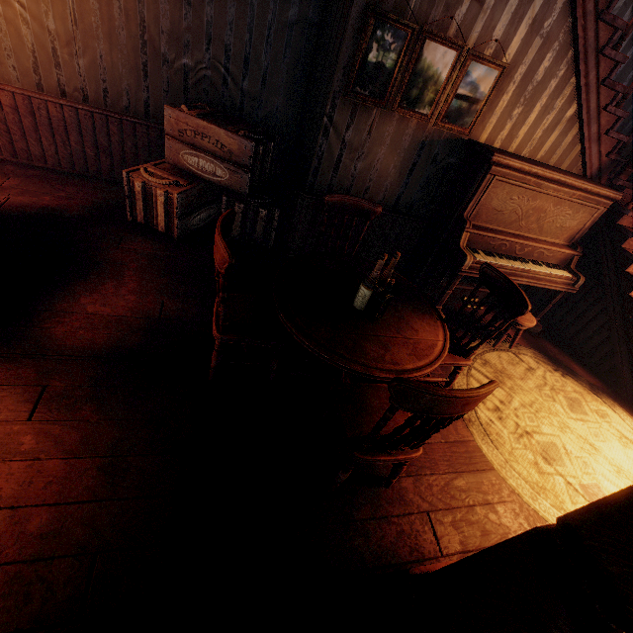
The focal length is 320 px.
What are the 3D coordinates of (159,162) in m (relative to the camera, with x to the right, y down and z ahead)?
(-1.87, -1.83, 3.77)

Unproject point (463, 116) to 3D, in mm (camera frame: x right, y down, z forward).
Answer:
(1579, -2153, 3402)

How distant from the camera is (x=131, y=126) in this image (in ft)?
13.1

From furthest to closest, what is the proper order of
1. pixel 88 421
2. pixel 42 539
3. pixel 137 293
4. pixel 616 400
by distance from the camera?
pixel 616 400
pixel 137 293
pixel 88 421
pixel 42 539

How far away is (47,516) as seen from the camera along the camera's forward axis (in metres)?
1.64

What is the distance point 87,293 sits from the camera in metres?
2.80

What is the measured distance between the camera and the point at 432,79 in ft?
10.2

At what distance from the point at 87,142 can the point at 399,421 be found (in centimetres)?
493

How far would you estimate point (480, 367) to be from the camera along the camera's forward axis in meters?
3.56

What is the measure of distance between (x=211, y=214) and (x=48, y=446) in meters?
3.11

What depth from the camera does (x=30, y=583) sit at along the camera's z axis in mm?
1459

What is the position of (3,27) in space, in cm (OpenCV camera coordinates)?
(-324, -300, 328)

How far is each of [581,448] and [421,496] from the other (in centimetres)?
196

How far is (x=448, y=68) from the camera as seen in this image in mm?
3068

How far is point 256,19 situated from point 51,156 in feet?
10.1

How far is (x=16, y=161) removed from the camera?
405 cm

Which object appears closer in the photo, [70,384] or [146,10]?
[70,384]

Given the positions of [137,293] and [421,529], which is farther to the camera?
[137,293]

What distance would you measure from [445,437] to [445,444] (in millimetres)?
69

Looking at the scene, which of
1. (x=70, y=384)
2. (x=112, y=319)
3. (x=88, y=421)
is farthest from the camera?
(x=112, y=319)

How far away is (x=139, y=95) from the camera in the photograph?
3.84m

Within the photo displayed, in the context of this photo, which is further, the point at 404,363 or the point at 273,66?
the point at 273,66

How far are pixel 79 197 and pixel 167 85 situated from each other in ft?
5.67
